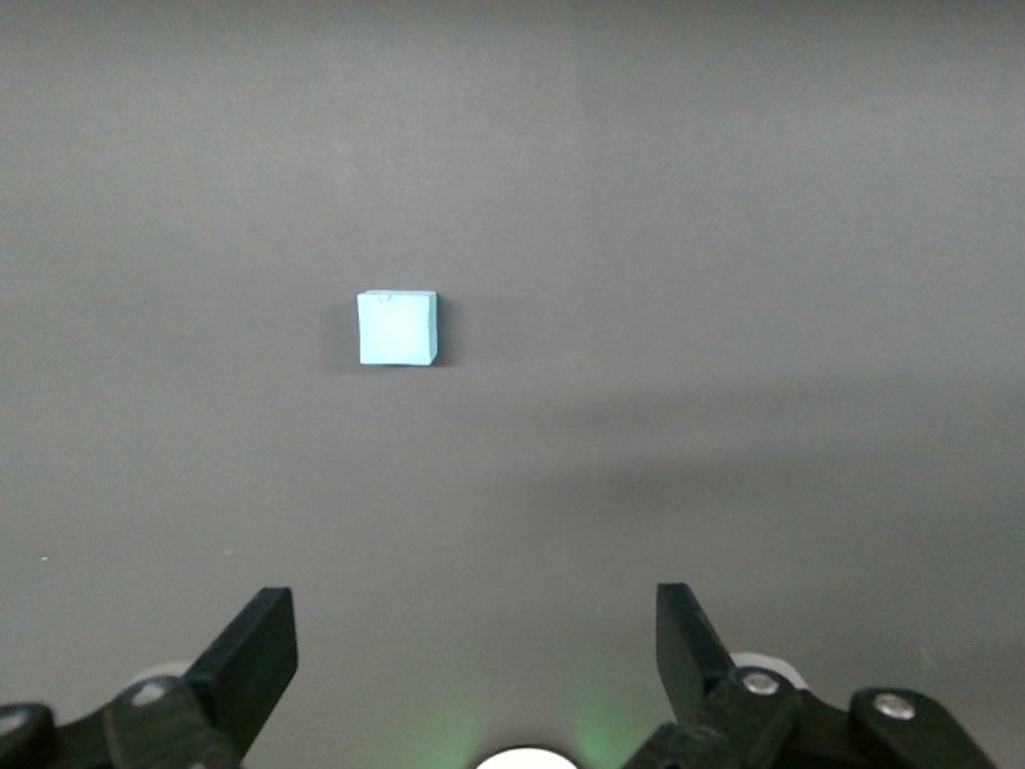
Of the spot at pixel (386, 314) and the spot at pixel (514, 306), the spot at pixel (386, 314) is higher.
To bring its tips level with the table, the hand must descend 43.8cm.
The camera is 58.5cm above the table.
